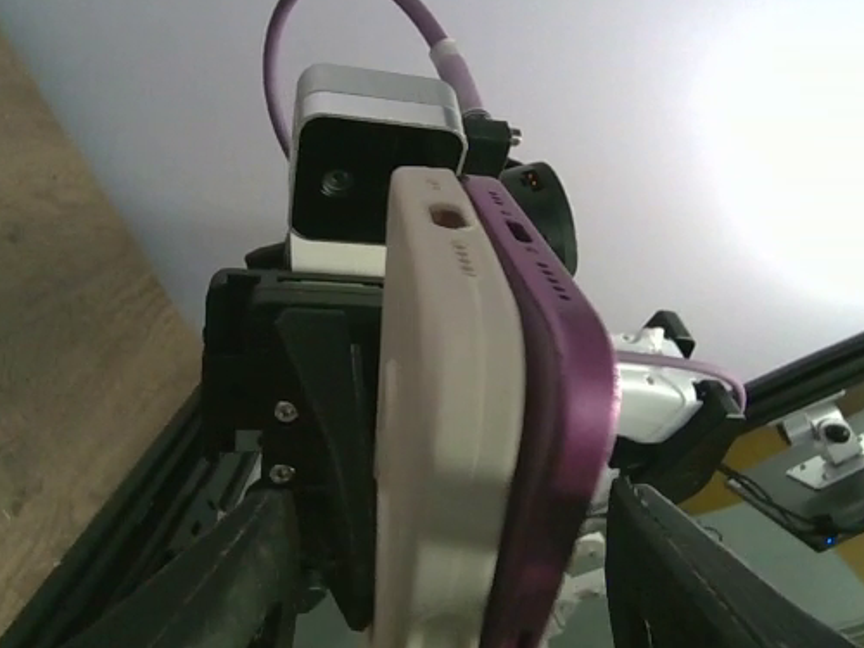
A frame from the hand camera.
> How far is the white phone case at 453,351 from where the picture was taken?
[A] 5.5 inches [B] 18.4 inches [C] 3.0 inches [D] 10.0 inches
C
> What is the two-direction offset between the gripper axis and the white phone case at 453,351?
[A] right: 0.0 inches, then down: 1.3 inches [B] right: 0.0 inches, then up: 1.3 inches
B
